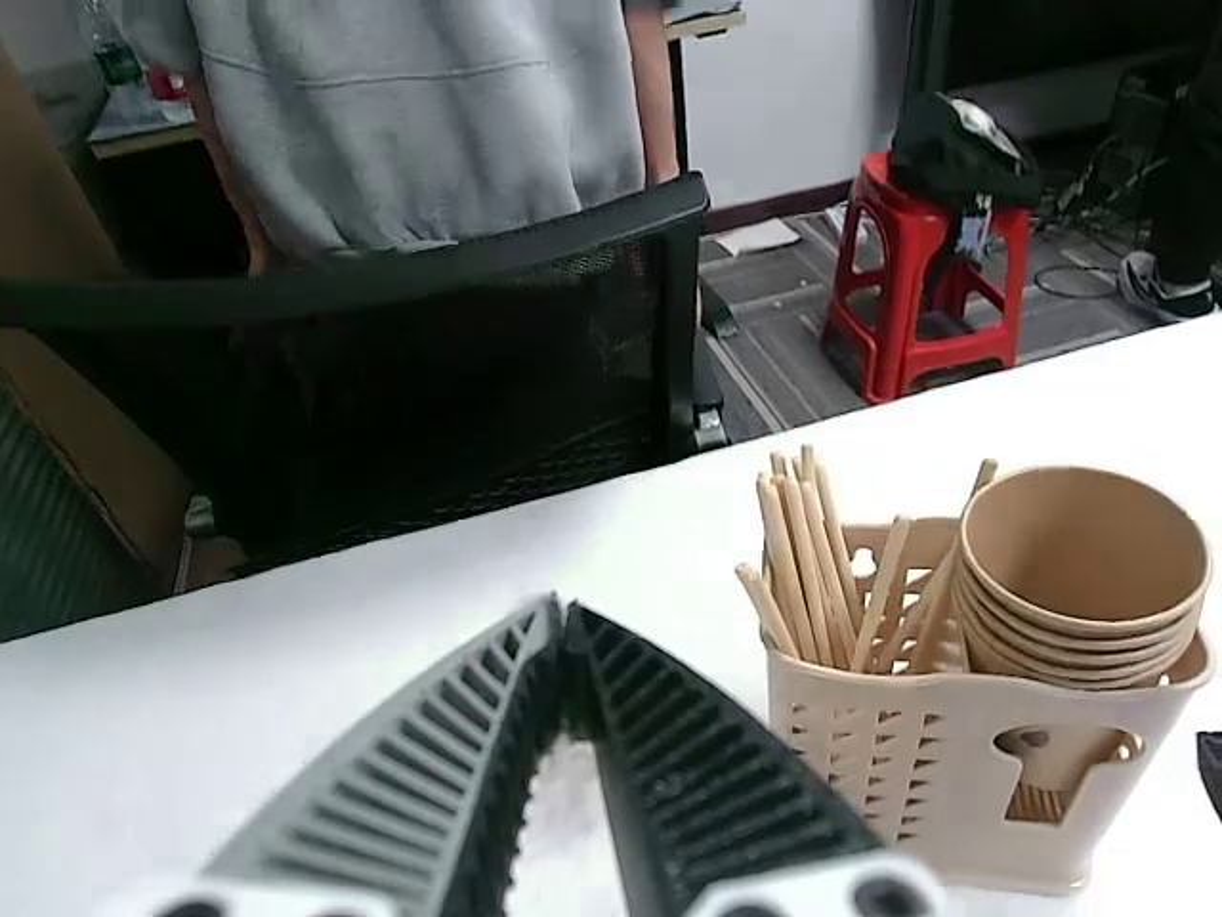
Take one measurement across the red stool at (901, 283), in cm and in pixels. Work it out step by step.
Real span ≈ 36.5 cm
Edge pixels: (837, 270), (1020, 307)
Span in pixels = sqrt((1020 - 837)^2 + (307 - 270)^2) = 187 px
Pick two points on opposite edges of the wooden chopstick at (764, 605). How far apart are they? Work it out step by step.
Real span ≈ 3.6 cm
Edge pixels: (744, 564), (789, 655)
Span in pixels = sqrt((789 - 744)^2 + (655 - 564)^2) = 102 px
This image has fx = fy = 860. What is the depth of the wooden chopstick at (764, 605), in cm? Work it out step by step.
Distance = focal length * real span / span in pixels = 860 * 3.6 / 102 = 30.4 cm
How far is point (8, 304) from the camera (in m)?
0.60
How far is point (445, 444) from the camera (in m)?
0.83
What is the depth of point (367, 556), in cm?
58.0
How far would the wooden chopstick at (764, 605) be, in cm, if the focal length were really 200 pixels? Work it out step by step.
Distance = focal length * real span / span in pixels = 200 * 3.6 / 102 = 7.1 cm
